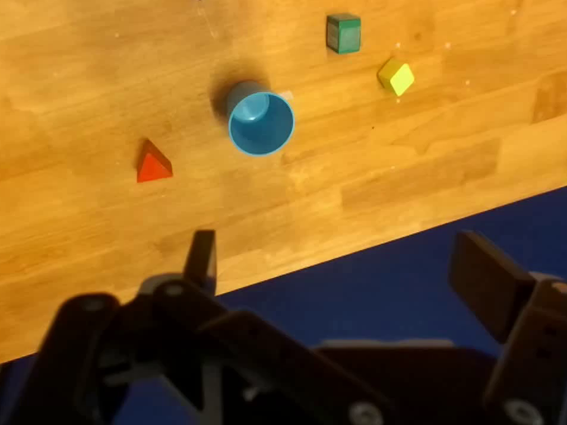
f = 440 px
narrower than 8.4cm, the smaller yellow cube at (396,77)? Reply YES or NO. YES
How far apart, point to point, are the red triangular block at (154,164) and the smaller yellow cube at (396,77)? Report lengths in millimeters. approx 332mm
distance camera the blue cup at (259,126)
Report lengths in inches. It's about 22.7in away.
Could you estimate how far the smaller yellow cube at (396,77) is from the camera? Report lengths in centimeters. Roughly 56.6cm.
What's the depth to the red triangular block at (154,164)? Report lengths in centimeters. I'd estimate 54.7cm.
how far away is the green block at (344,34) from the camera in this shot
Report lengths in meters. The green block at (344,34) sits about 0.513m away.
